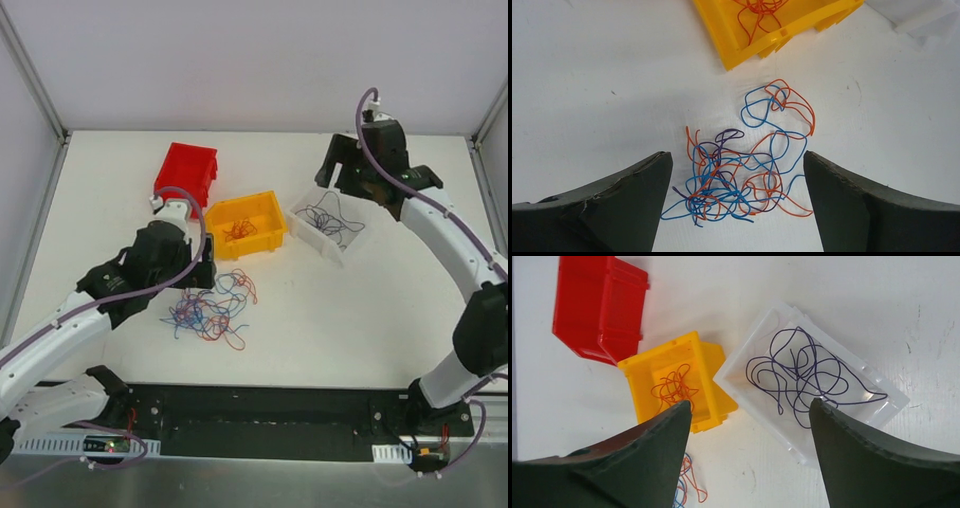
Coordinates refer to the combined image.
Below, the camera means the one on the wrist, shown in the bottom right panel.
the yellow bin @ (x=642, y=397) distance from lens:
15.5 in
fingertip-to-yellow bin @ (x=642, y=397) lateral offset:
7.0 in left
